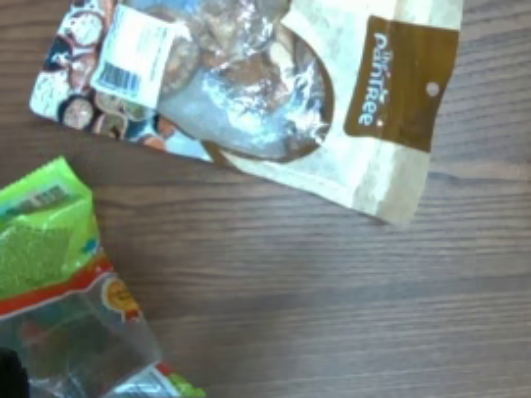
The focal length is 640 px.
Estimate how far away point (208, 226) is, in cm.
37.5
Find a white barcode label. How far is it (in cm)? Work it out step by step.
Location: (126, 79)
Edges: (122, 97), (148, 14)
Size in the image = √((148 - 122)² + (97 - 14)²) = 87 px
Actual size ≈ 4.6 cm
Depth = focal length × actual size / size in the image = 640 × 4.6 / 87 = 33.8 cm
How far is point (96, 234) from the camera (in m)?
0.350
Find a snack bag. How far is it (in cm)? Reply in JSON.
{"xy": [261, 71], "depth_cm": 35.5}
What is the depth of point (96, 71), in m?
0.343
